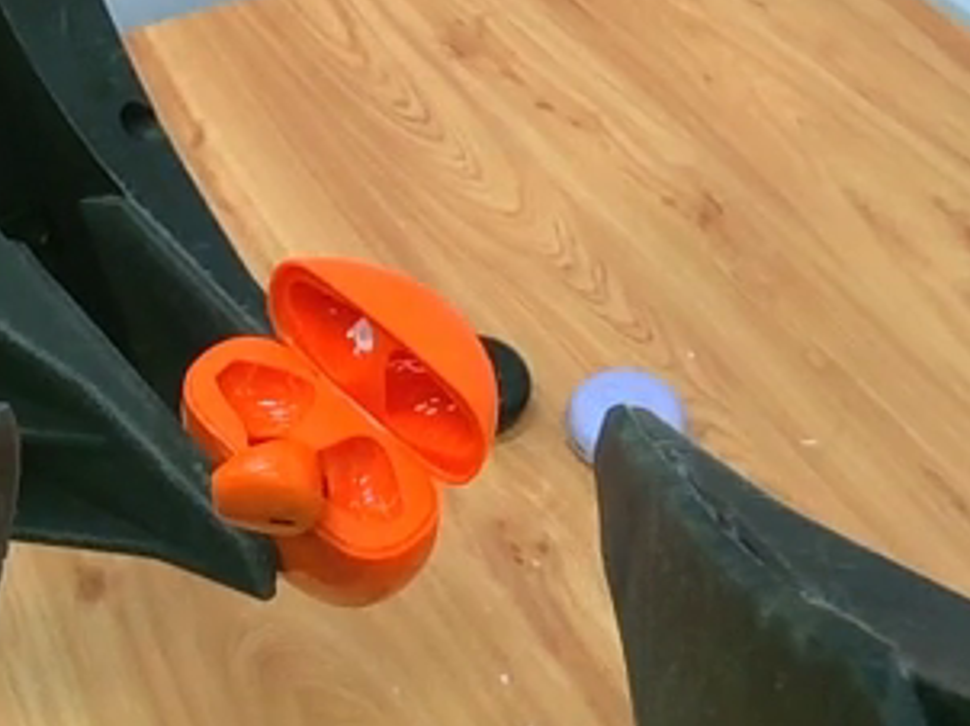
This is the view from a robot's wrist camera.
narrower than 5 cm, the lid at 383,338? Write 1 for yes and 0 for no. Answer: 1
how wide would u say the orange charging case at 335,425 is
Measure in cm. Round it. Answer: 5 cm.
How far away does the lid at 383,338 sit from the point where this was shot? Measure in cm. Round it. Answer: 20 cm.
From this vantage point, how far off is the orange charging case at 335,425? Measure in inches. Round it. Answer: 8 in.
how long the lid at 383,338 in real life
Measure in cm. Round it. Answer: 4 cm.
